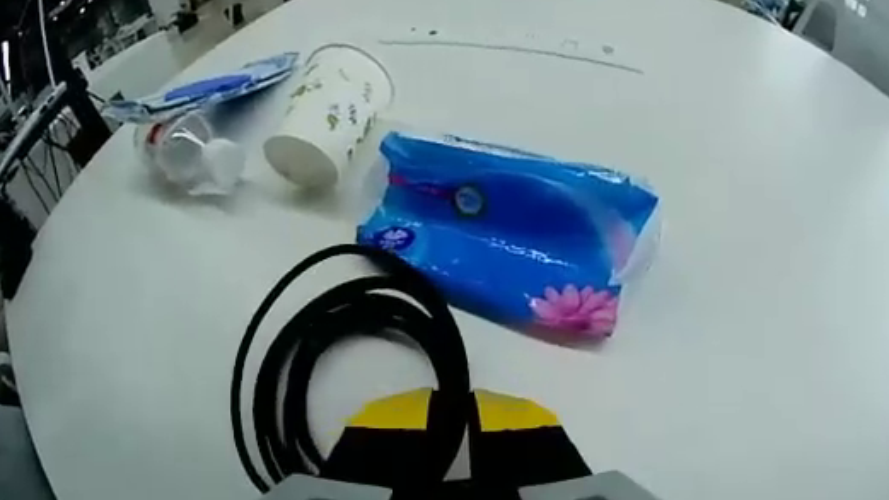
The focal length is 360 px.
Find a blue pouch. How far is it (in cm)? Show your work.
Pixel: (524, 236)
Opposite edges: (480, 313), (525, 152)
Size in the image = √((525 − 480)² + (313 − 152)²) = 167 px
Physical size ≈ 7.3 cm
Distance = focal length × physical size ÷ size in the image = 360 × 7.3 ÷ 167 = 15.7 cm
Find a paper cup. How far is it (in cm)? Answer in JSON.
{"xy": [338, 98], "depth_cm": 19.7}
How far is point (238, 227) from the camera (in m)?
0.20
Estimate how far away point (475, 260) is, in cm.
15.5
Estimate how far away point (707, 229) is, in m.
0.17
